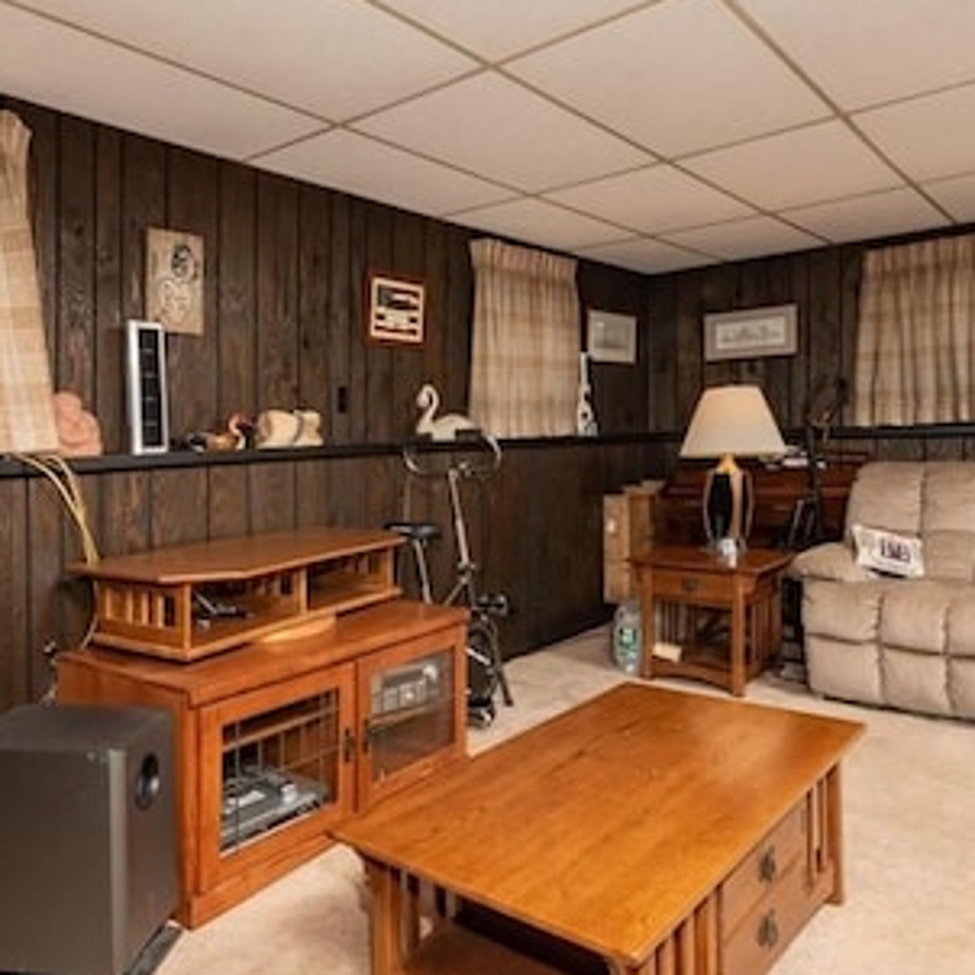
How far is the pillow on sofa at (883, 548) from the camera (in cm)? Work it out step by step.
Edges: (852, 545), (924, 559)
Actual size ≈ 32.3 cm
Size in the image = √((924 − 852)² + (559 − 545)²) = 73 px
Focal length ≈ 850 px
Distance = focal length × actual size / size in the image = 850 × 32.3 / 73 = 376.1 cm
